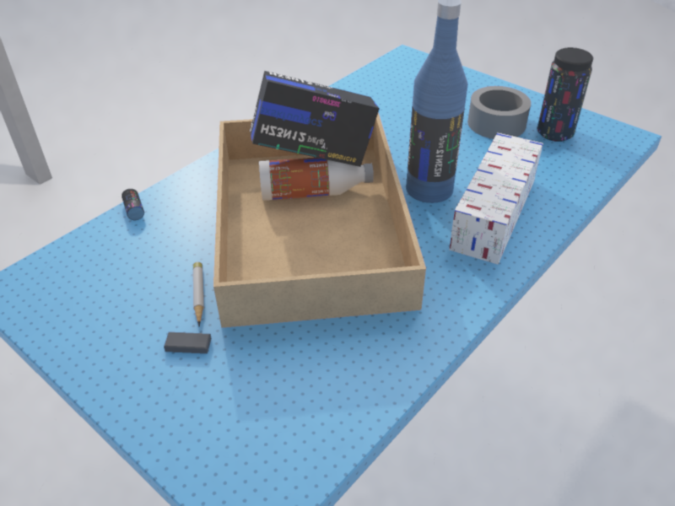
[request] Report the depth value at the box at x=313, y=119.
(1) 76.3 in
(2) 37.4 in
(3) 53.4 in
(4) 26.2 in
[reply] (2) 37.4 in
[request] Please identify which of the battery at x=132, y=204 and pixel x=72, y=202 is nearest the camera.
(1) pixel x=72, y=202
(2) the battery at x=132, y=204
[reply] (2) the battery at x=132, y=204
[request] Report the depth value at the block at x=187, y=342.
(1) 31.8 in
(2) 64.4 in
[reply] (1) 31.8 in
[request] So how much further back is pixel x=396, y=120 than the bottle at x=310, y=178, then?
(1) 60.4 in
(2) 16.3 in
(3) 31.4 in
(4) 8.5 in
[reply] (4) 8.5 in
[request] I want to know how far pixel x=505, y=357 is from the camera.
(1) 119.9 in
(2) 68.2 in
[reply] (2) 68.2 in
[request] what is distance of pixel x=279, y=261 to the camera
(1) 36.5 in
(2) 3.6 in
(3) 7.7 in
(4) 16.8 in
[reply] (1) 36.5 in
[request] Guess how far pixel x=292, y=94 is from the lens.
(1) 16.7 in
(2) 36.5 in
(3) 53.9 in
(4) 24.7 in
[reply] (2) 36.5 in
